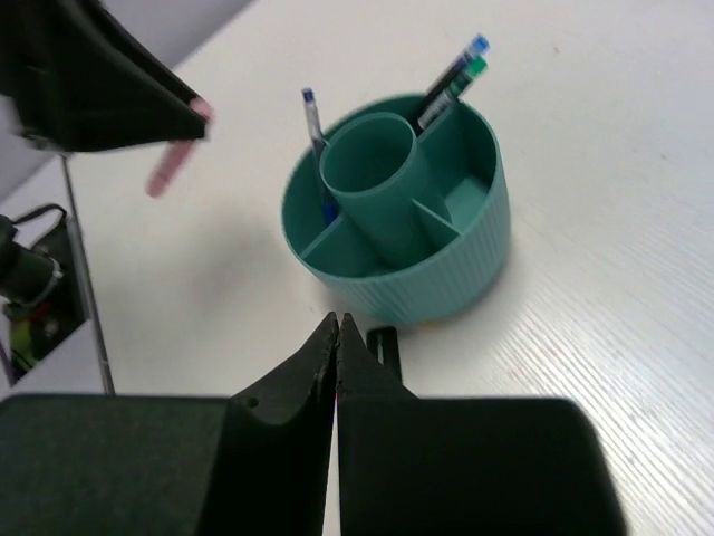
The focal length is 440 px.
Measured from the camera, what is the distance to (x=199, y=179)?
53.8 cm

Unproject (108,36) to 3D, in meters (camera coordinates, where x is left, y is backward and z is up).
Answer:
(0.149, -0.258, 0.142)

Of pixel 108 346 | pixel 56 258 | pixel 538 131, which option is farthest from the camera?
pixel 56 258

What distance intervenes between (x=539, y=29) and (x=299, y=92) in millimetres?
273

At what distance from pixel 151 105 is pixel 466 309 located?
0.818 ft

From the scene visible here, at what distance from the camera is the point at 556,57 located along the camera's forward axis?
1.300 feet

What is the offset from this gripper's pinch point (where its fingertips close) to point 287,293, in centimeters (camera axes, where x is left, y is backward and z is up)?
(5.7, -24.7, 0.0)

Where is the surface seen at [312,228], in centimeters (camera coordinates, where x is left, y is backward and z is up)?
(3.3, -33.0, 3.5)

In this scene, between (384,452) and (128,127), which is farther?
(128,127)

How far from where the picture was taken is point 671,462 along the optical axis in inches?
9.20

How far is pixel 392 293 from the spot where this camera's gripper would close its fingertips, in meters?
0.117

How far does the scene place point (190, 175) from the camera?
0.549 m

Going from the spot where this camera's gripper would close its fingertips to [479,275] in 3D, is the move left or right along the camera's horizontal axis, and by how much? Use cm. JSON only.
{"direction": "right", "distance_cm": 8.3}

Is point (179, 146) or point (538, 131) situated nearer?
point (179, 146)

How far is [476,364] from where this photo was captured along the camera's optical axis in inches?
11.81

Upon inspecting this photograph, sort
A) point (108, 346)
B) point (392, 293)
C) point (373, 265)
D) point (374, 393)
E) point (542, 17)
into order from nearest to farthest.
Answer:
1. point (374, 393)
2. point (392, 293)
3. point (373, 265)
4. point (542, 17)
5. point (108, 346)

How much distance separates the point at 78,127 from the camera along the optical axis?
0.253m

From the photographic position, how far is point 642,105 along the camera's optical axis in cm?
33.8

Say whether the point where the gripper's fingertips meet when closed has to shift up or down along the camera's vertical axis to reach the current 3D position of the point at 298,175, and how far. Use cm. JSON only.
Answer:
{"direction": "up", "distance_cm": 9.0}

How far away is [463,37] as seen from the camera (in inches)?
18.08

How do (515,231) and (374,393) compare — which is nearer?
(374,393)

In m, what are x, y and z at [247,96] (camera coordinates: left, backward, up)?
(0.147, -0.579, 0.237)

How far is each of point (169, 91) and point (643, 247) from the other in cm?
33.1

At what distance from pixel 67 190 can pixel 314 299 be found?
1.700ft

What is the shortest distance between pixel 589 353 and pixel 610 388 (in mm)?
24

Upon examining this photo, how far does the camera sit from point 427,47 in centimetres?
47.5

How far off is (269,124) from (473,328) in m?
0.363
